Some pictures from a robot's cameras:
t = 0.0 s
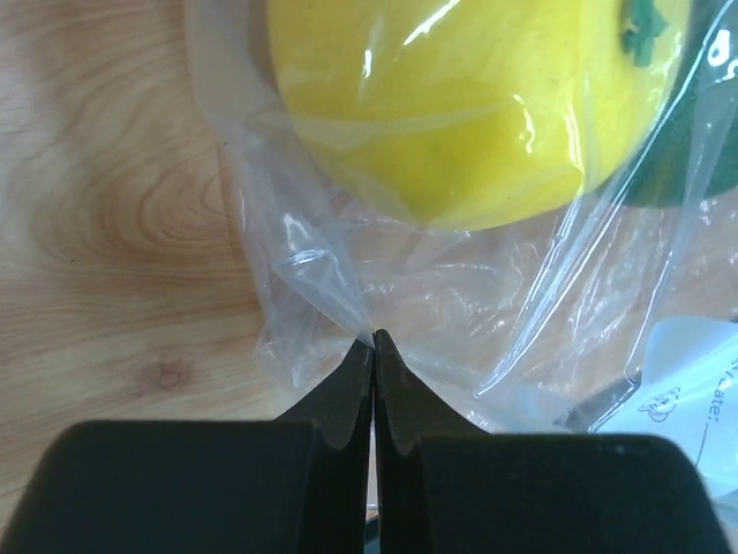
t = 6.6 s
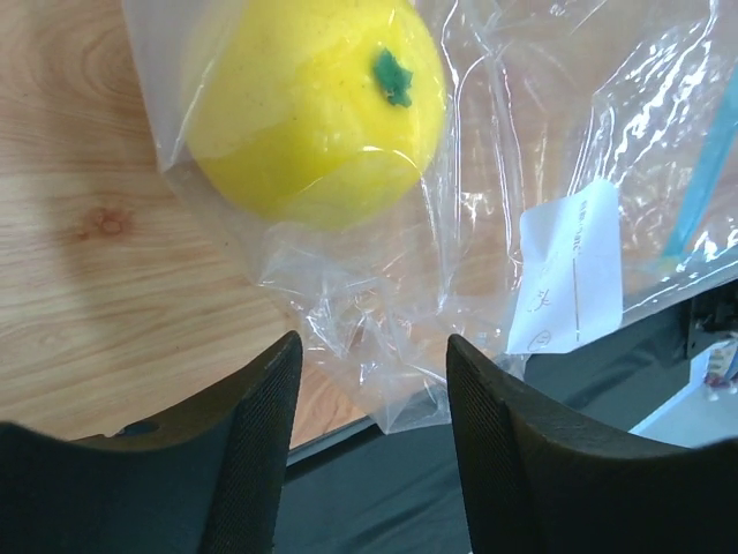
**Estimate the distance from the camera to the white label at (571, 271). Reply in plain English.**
15.0 centimeters.

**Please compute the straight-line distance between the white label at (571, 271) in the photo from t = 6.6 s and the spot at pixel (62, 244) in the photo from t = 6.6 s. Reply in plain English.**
About 16.7 centimeters, straight-line.

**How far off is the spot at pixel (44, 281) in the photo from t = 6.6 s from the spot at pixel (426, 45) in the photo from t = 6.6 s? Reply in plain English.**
About 13.8 centimeters, straight-line.

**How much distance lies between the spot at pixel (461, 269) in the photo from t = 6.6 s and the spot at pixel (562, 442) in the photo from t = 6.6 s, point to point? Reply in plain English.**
Estimated: 18.2 centimeters.

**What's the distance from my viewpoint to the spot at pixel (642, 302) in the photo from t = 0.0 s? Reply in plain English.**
That's 25.2 centimeters.

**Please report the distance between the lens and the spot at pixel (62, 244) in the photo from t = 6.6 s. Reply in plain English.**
14.4 centimeters or so.

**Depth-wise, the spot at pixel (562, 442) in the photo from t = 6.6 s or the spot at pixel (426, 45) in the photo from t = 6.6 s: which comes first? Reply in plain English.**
The spot at pixel (562, 442) in the photo from t = 6.6 s is closer.

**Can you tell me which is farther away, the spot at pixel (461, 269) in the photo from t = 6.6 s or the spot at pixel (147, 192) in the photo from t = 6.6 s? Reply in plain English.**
the spot at pixel (461, 269) in the photo from t = 6.6 s

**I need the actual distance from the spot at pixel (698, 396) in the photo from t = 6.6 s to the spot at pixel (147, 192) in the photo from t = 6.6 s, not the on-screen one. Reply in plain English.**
Straight line: 53.5 centimeters.

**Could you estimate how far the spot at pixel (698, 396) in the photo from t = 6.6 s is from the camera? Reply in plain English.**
That's 46.0 centimeters.

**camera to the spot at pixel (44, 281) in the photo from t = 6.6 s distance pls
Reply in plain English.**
Depth: 14.3 centimeters.

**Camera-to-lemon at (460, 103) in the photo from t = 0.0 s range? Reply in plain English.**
It's about 12.4 centimeters away.

